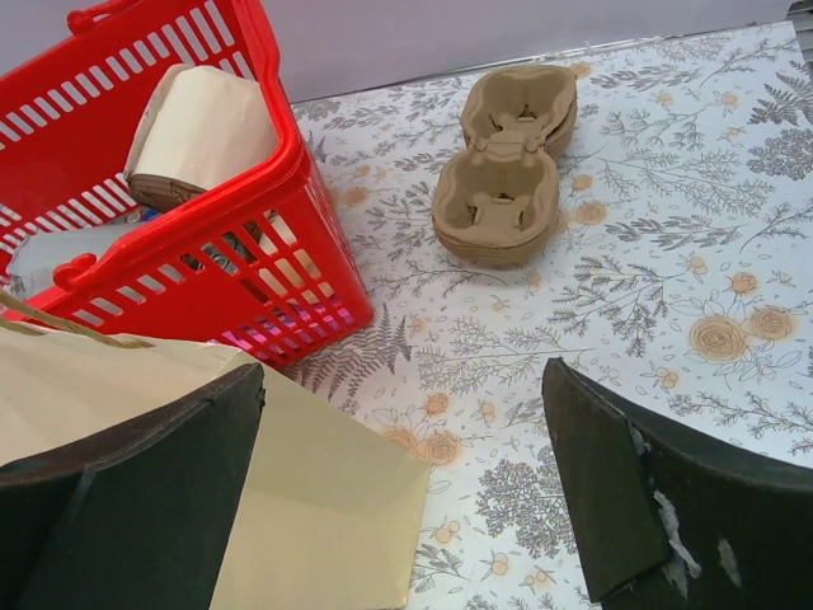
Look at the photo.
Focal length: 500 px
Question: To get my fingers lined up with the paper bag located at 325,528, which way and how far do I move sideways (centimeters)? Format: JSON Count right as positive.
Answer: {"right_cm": -4.7}

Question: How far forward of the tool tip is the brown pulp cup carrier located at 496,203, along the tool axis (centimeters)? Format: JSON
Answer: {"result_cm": 30.4}

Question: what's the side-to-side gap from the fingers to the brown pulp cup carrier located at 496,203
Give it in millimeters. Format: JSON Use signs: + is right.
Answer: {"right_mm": 85}

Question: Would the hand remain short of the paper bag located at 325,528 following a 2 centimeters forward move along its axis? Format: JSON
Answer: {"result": false}

